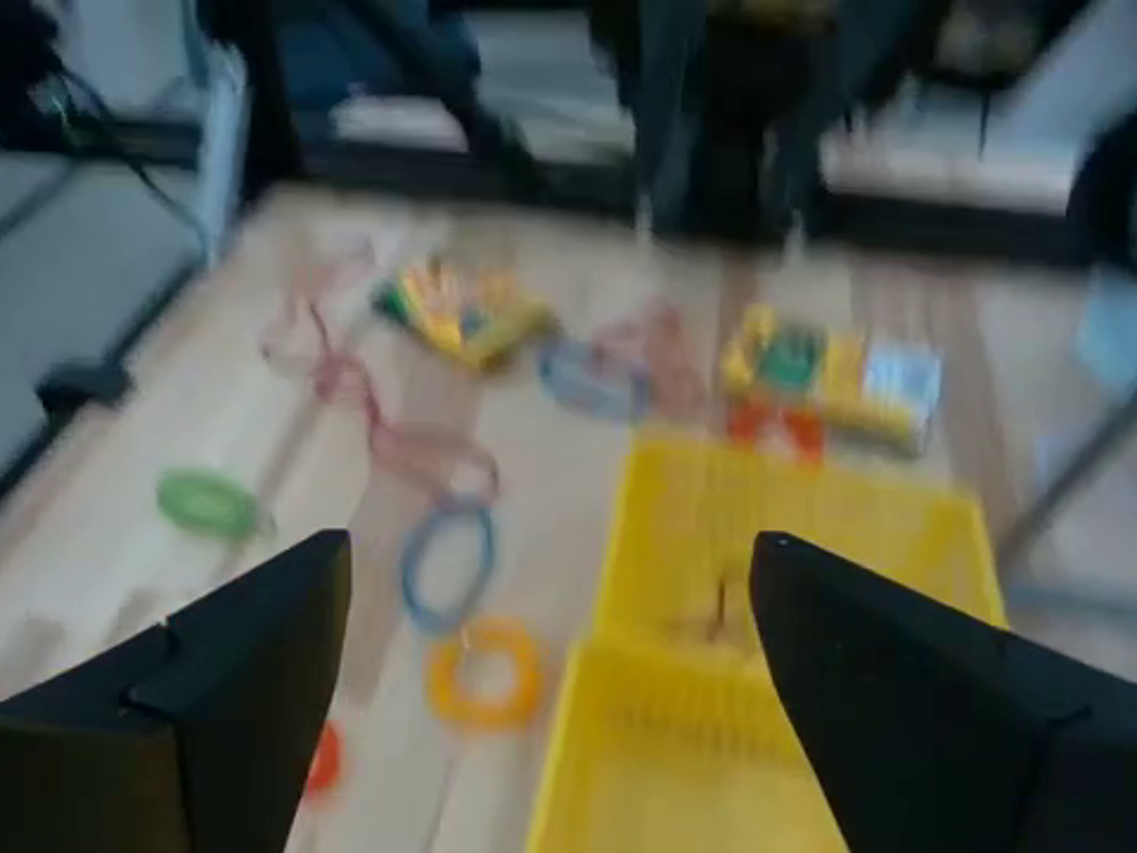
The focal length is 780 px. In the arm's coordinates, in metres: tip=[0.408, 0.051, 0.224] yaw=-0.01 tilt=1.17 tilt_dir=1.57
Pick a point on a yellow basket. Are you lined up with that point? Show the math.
Yellow basket: pixel (681, 773)
Spot straight below the gripper: below the image
Gap right in the image ≈ 0.068 m
Gap up in the image ≈ 0.063 m
Image right, in the arm's axes = (cos(yaw), sin(yaw)) = (cos(-0.01), sin(-0.01)) = (1.000, -0.010)
Image up, in the arm's axes = (-sin(yaw), cos(yaw)) = (0.010, 1.000)
Move = gap right × image right + gap up × image up = 0.068 × (1.000, -0.010) + 0.063 × (0.010, 1.000) = (0.069, 0.062) m
New position = tip + move = (0.408, 0.051) + (0.069, 0.062) = (0.477, 0.113) m
Length of the move = √(0.069² + 0.062²) = 0.093 m
Lined up (within 0.02 m)? 0.093 ≥ 0.02, so no
